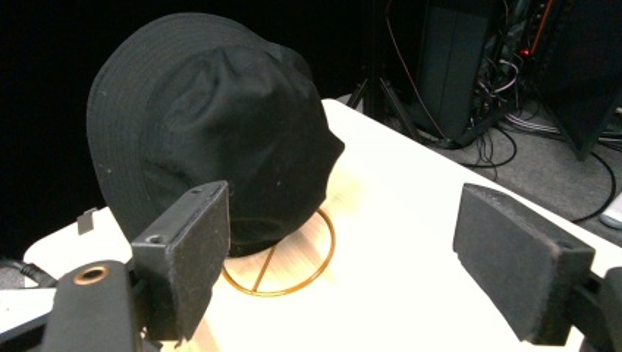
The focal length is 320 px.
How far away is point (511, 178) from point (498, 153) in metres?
0.169

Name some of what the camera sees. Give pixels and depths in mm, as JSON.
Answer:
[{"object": "hat", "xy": [213, 123], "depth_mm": 224}]

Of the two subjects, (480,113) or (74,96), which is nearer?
(74,96)

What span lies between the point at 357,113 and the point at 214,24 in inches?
14.26

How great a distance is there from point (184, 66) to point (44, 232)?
1146 mm

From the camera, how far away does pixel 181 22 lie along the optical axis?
0.320m

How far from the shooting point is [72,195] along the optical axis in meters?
1.054

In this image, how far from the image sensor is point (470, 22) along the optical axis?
1151 millimetres

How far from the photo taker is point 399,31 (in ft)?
4.533

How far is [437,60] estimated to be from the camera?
52.23 inches

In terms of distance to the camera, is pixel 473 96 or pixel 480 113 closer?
pixel 473 96

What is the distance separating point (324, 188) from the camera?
11.79 inches

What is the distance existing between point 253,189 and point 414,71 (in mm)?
1385

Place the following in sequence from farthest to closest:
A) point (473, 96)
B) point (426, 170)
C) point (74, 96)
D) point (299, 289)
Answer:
point (473, 96), point (74, 96), point (426, 170), point (299, 289)

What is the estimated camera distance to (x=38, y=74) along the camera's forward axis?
856 mm

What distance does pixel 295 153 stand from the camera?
258 mm

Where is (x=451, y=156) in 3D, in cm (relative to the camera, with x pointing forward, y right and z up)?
(151.2, 66.8, 9.3)

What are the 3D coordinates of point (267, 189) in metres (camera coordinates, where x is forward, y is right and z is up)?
(0.252, -0.034, -0.011)
